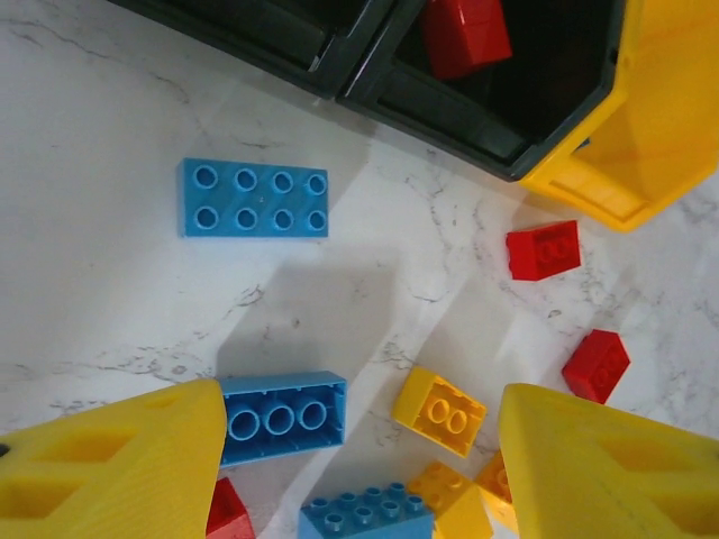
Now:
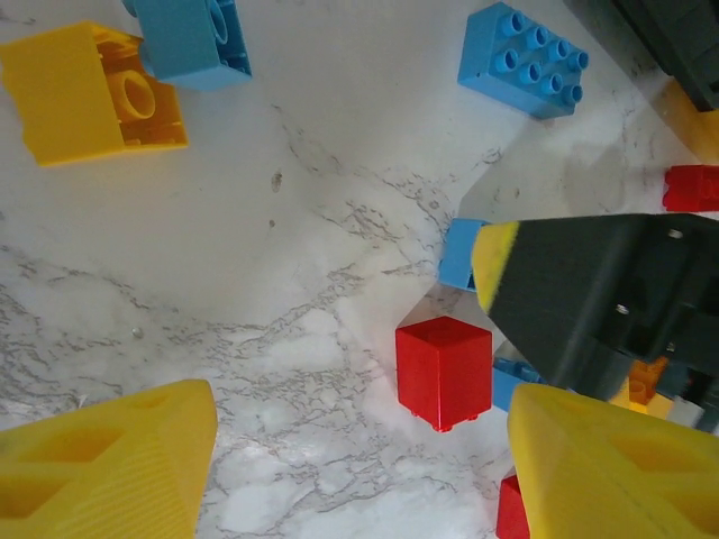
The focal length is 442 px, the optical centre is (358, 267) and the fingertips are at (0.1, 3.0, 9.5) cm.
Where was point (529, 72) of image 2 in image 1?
[238, 221]
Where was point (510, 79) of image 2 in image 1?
[221, 231]
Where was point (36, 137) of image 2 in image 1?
out of view
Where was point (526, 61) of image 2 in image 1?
[238, 206]
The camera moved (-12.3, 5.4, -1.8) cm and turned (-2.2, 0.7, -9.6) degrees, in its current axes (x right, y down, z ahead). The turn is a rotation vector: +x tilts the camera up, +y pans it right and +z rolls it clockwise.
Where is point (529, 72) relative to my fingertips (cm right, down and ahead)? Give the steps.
In image 1: (238, 221)
Lens distortion: small
With the camera's turn undone = (238, 221) rotated by (2.2, -0.7, 9.6) degrees = (242, 184)
Disparity in x = 242 - 529 = -287 px
Pixels from centre = 242 - 358 = -116 px
Depth = (focal length * move right - pixels from centre * move ahead) / disparity = (442 * (-12.3) - (-116) * (-1.8)) / (-287) = (-5436.6 - 208.8) / (-287) = -5645.4 / (-287) = 19.7 cm
Right of the camera = (x - centre x) * depth / focal length = (529 - 358) * 19.7 / 442 = 7.6 cm
Down from the camera = (y - centre y) * depth / focal length = (72 - 267) * 19.7 / 442 = -8.7 cm
From the fingertips = (right, down, depth) - fingertips = (7.6, -8.7, 19.7) - (0.1, 3.0, 9.5) = (7.5, -11.7, 10.2) cm
Between the fingers? no
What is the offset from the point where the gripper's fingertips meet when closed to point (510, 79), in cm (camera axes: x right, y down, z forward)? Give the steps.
In image 1: (221, 231)
Lens distortion: small
With the camera's turn undone = (221, 231) rotated by (2.2, -0.7, 9.6) degrees = (224, 191)
Disparity in x = 224 - 510 = -286 px
Pixels from centre = 224 - 358 = -134 px
Depth = (focal length * move right - pixels from centre * move ahead) / disparity = (442 * (-12.3) - (-134) * (-1.8)) / (-286) = (-5436.6 - 241.2) / (-286) = -5677.8 / (-286) = 19.9 cm
Right of the camera ~ 7.0 cm
Down from the camera ~ -8.6 cm
From the fingertips = (right, down, depth) - fingertips = (7.0, -8.6, 19.9) - (0.1, 3.0, 9.5) = (6.9, -11.6, 10.4) cm
Between the fingers? no
